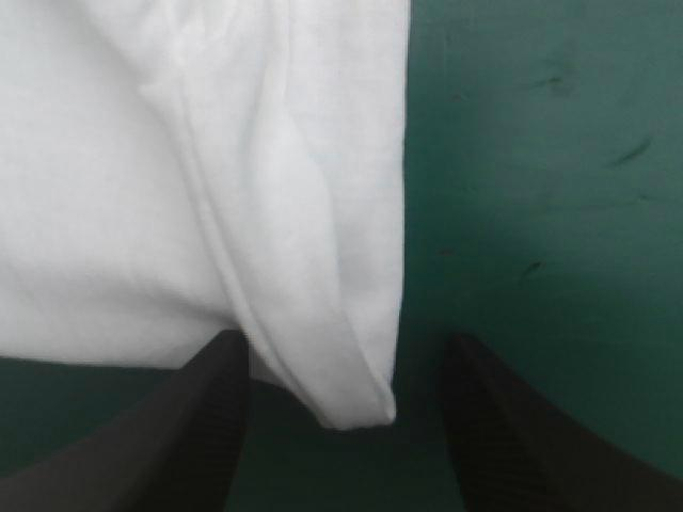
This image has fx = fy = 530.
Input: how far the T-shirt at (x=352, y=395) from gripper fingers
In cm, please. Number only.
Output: 0.7
